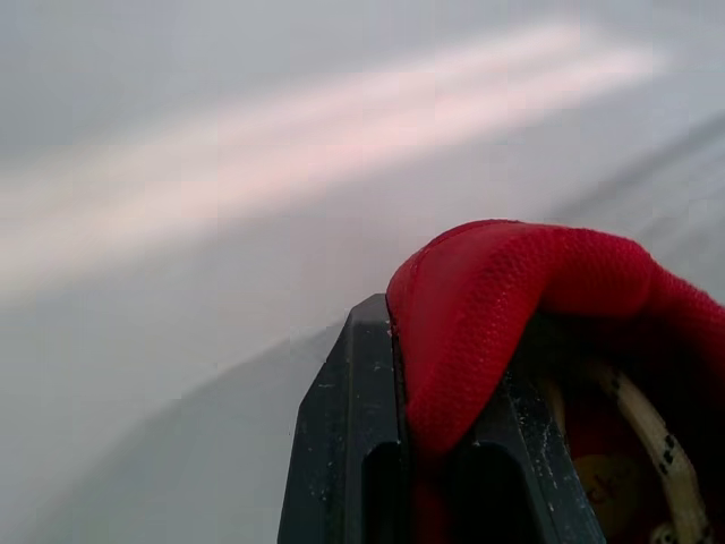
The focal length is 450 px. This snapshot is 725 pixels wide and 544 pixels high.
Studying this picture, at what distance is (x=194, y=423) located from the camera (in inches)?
3.67

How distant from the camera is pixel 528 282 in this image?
0.196 feet

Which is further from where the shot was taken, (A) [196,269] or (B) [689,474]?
(A) [196,269]

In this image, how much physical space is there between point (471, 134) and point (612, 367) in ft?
0.29

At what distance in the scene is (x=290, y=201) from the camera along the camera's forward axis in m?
0.12

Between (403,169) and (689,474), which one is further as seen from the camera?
(403,169)

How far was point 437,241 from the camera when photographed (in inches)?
3.38

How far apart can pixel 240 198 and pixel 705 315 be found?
103 mm

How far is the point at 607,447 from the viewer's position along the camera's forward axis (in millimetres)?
78

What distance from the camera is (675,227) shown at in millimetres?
151

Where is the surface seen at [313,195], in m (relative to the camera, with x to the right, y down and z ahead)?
(-0.014, -0.021, 0.124)

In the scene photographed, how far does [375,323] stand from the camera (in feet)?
0.26

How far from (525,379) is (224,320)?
6.8cm

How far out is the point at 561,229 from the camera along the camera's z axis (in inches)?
2.49

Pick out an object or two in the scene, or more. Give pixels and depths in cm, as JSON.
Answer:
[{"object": "red collar", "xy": [510, 285], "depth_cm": 5.9}]

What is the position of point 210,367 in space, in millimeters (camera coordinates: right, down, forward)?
(-34, 22, 98)

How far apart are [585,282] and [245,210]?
0.09 m
